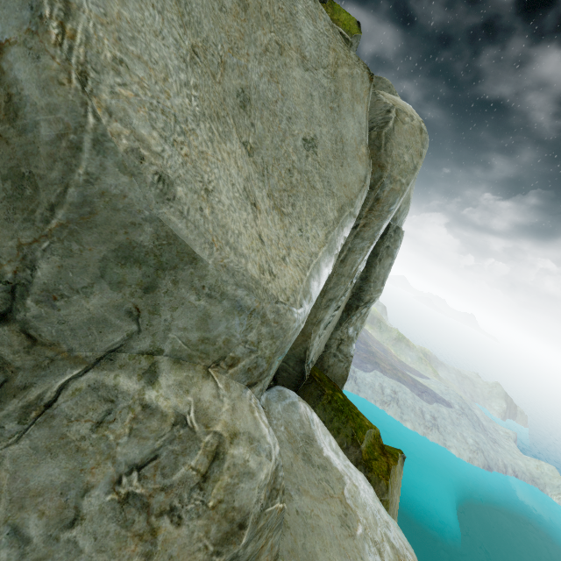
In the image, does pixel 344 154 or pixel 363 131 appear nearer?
pixel 344 154

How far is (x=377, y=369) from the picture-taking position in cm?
5197

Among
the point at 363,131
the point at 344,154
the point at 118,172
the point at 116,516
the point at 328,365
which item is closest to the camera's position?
the point at 118,172

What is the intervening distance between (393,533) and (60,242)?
4116 millimetres

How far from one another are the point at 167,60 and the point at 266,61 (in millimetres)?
1253

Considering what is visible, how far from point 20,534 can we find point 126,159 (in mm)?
1515

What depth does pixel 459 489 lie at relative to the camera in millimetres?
40469

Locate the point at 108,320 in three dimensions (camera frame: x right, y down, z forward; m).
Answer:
(-0.79, 0.18, 1.28)

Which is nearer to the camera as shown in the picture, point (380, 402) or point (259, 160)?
point (259, 160)

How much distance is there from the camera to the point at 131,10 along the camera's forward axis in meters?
1.17

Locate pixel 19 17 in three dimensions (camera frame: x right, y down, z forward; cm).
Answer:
(-86, -87, 93)

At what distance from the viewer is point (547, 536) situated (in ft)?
144

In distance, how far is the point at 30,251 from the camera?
1087mm

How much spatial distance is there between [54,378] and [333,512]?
2.69m

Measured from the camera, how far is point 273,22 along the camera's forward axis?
2307 mm

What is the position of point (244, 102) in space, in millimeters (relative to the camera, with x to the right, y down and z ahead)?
(-262, -1278, 2020)

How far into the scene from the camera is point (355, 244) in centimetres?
556

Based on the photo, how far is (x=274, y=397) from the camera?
3.77 metres

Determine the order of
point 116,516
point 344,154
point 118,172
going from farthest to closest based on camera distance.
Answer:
point 344,154, point 116,516, point 118,172

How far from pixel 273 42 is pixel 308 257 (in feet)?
5.92

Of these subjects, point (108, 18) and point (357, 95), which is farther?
point (357, 95)

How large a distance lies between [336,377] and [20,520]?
8176 mm

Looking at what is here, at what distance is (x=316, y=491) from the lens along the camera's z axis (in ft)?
8.94
